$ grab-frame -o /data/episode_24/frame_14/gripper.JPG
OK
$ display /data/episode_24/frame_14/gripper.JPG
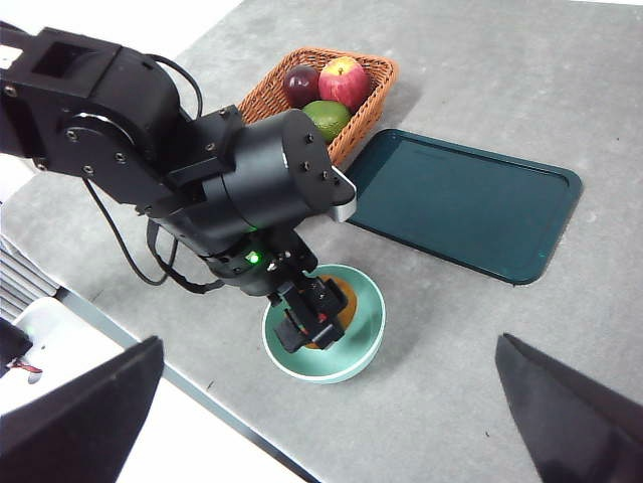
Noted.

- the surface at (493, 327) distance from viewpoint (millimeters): 442
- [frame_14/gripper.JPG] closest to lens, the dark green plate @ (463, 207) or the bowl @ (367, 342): bowl
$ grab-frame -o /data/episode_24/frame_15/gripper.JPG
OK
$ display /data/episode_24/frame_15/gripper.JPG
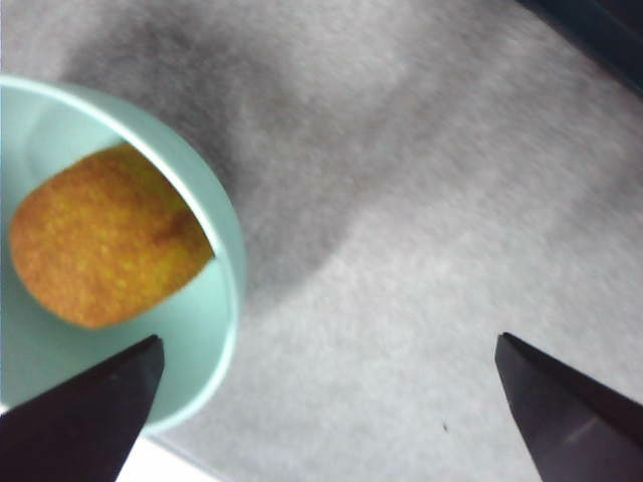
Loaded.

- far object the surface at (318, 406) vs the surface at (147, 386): surface at (318, 406)
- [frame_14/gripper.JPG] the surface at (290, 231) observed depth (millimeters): 350
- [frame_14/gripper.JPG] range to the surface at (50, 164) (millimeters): 252
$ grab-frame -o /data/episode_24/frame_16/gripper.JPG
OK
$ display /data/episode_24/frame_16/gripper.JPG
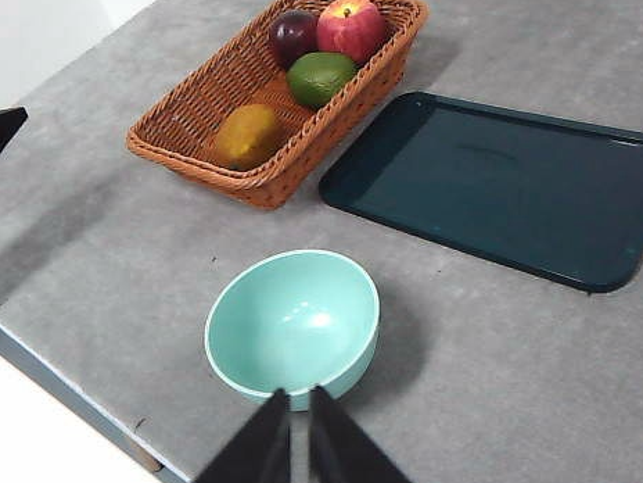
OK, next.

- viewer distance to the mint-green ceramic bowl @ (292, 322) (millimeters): 460
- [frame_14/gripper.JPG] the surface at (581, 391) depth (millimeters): 90
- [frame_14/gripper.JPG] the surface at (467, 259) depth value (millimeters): 487
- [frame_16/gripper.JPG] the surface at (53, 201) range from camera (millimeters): 669
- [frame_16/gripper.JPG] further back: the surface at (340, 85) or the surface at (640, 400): surface at (340, 85)
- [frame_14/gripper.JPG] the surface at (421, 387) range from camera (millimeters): 424
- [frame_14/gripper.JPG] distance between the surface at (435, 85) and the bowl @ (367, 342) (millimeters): 426
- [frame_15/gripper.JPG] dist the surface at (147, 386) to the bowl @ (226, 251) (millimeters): 40
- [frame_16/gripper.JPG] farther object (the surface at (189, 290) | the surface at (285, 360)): surface at (189, 290)
